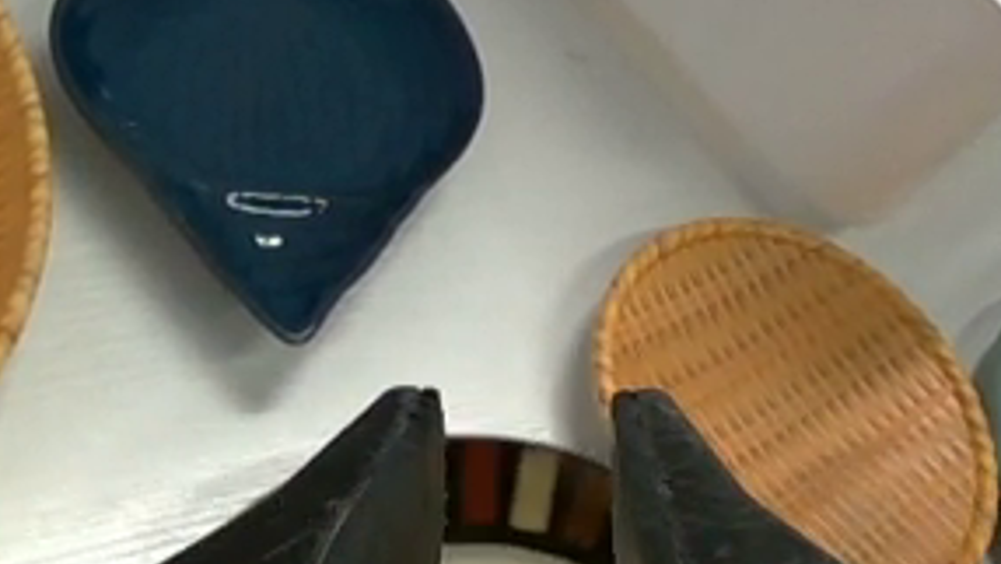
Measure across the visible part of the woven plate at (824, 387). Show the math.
True span ~ 17.3 cm
Edge pixels: (631, 262), (996, 510)
Apparent span = sqrt((996 - 631)**2 + (510 - 262)**2) = 441 px
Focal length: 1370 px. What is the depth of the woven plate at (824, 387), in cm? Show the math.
Depth = focal length * true span / apparent span = 1370 * 17.3 / 441 = 53.7 cm
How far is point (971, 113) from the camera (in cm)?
51.3
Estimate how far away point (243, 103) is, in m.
0.50
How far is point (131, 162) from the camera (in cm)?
45.9
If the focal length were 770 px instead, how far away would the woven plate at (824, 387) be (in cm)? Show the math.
Depth = focal length * true span / apparent span = 770 * 17.3 / 441 = 30.2 cm
